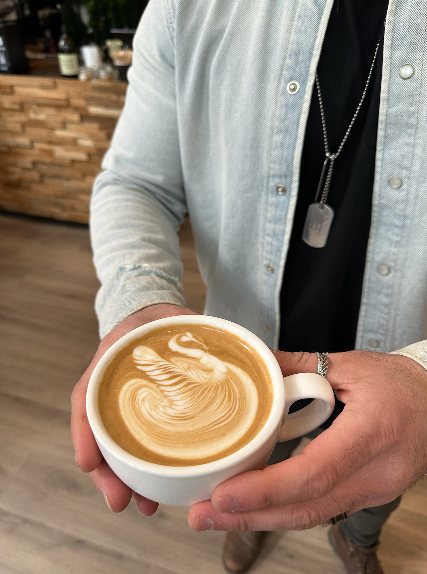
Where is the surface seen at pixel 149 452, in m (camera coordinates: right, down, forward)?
(-0.08, 0.19, 0.47)

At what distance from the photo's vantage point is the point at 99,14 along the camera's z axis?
2578 mm

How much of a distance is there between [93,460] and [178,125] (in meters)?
0.64

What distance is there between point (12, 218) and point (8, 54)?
1.17 m

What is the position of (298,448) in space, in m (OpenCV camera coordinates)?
(0.32, 0.62, 1.53)

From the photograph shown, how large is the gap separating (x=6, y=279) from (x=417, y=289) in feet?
8.04

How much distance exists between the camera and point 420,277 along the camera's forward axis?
0.74 meters

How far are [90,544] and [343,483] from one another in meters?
1.22

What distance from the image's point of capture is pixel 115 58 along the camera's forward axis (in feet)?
7.31

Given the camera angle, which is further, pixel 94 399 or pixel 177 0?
pixel 177 0

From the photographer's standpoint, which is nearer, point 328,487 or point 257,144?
point 328,487

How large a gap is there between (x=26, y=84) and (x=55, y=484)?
2241 mm

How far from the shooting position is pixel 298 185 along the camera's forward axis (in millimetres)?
745

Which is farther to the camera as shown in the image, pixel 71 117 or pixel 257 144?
pixel 71 117

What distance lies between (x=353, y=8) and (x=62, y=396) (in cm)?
177

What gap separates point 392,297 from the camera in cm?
77

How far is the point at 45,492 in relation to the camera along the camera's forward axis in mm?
1504

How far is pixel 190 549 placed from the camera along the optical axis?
1350mm

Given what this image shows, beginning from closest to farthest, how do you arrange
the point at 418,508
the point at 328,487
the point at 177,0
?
the point at 328,487 → the point at 177,0 → the point at 418,508

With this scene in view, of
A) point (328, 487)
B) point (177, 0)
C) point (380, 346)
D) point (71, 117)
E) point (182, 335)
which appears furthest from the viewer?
point (71, 117)

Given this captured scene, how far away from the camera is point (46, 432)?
1.69m

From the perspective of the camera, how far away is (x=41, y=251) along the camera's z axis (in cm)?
274

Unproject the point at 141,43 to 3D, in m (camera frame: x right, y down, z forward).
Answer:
(-0.14, -0.48, 0.79)
